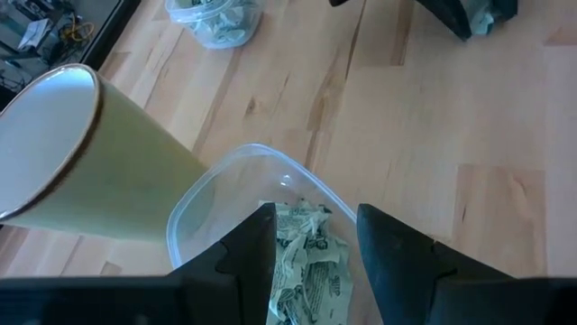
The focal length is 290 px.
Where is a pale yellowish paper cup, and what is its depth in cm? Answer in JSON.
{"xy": [99, 172], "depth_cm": 14.8}
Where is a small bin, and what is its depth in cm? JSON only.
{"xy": [221, 21], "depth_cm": 28.1}
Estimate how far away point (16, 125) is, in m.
0.170
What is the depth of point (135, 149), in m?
0.166
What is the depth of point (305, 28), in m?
0.287
